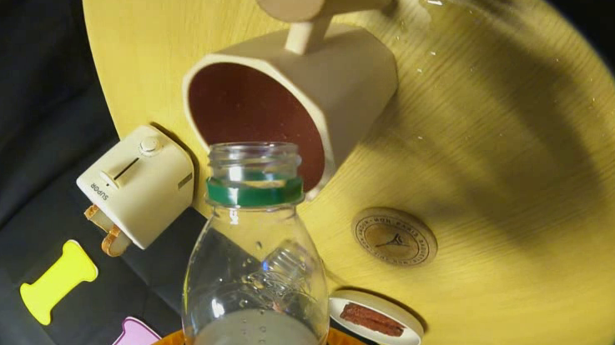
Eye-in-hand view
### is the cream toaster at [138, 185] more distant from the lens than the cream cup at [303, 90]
Yep.

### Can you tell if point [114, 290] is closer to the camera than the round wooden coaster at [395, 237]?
Nope.

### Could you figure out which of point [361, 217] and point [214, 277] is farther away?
That would be point [361, 217].

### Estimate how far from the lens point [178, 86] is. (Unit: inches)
That's 10.8 in.

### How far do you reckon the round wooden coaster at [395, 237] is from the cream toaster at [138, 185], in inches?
Estimated: 12.9 in.

